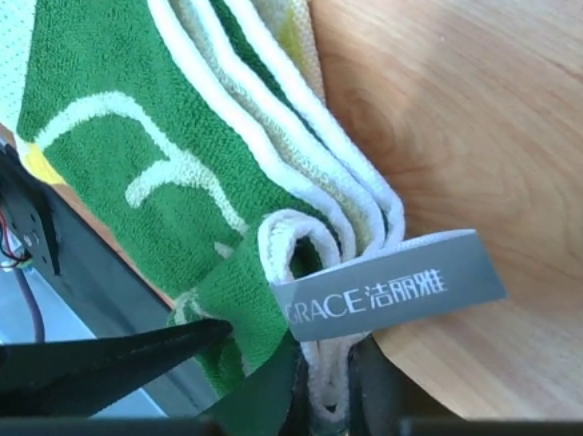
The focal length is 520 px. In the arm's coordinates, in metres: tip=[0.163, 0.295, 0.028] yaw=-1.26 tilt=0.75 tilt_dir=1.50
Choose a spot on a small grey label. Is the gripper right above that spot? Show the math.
Small grey label: pixel (443, 275)
Where the gripper would land: (368, 300)
Error right in the image ~ 0.038 m
Error up in the image ~ 0.044 m
Image right, in the arm's axes = (cos(yaw), sin(yaw)) = (cos(-1.26), sin(-1.26)) = (0.306, -0.952)
Image up, in the arm's axes = (-sin(yaw), cos(yaw)) = (0.952, 0.306)
Move = error right * image right + error up * image up = 0.038 * (0.306, -0.952) + 0.044 * (0.952, 0.306) = (0.054, -0.023) m
Target = tip + move = (0.163, 0.295) + (0.054, -0.023) = (0.217, 0.272) m
Length of the move = sqrt(0.054**2 + (-0.023)**2) = 0.059 m
Lined up (within 0.02 m)? 0.059 >= 0.02, so no
